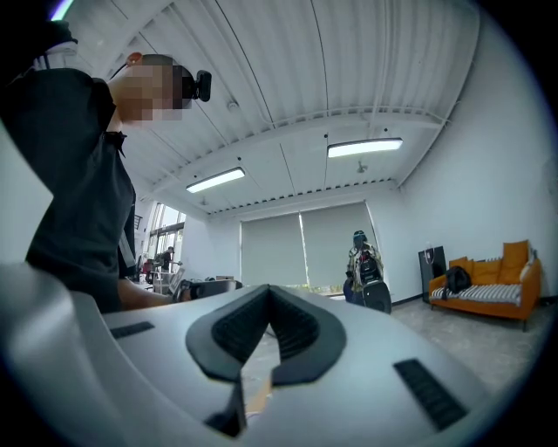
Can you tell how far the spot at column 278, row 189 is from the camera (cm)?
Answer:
about 322.2 cm
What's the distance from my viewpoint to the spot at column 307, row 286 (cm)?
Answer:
about 303.5 cm
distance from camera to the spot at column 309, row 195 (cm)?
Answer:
about 345.4 cm
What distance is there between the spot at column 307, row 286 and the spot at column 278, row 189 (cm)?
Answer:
about 254.2 cm
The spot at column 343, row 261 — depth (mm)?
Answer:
about 2940 mm
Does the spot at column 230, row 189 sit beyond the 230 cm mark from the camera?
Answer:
yes
